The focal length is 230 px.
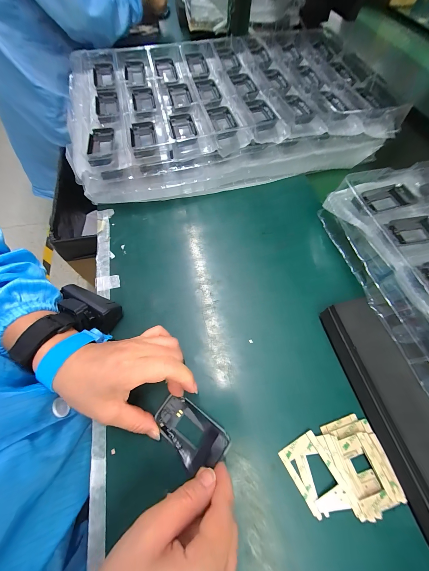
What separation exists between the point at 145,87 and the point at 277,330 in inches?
18.11

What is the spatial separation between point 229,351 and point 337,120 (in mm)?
383

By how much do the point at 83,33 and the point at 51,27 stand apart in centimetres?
8.7

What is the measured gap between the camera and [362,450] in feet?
0.696

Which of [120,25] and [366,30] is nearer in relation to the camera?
[120,25]

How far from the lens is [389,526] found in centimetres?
19.3

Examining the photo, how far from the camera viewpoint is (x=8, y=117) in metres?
0.757

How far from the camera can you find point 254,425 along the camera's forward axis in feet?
0.757

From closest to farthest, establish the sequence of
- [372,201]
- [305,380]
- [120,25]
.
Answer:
[305,380]
[372,201]
[120,25]

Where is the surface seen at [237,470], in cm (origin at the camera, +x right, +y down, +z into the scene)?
(2.1, 17.6, 21.3)

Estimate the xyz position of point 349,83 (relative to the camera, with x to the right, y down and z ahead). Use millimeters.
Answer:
(228, -341, 381)

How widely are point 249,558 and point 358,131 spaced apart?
54.0cm

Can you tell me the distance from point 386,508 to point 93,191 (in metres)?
0.493

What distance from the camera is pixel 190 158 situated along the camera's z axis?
339mm

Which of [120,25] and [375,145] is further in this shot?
[120,25]

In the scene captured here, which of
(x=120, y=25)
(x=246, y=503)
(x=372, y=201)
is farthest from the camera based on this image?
(x=120, y=25)

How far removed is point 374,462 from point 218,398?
15.3 centimetres

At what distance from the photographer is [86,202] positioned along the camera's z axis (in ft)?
2.812

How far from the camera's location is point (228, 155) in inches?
13.72

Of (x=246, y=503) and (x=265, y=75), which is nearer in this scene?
(x=246, y=503)

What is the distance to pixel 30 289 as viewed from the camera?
24.0 cm

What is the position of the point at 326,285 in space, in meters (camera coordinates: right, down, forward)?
(0.148, 0.001, 0.298)

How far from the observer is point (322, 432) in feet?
0.731
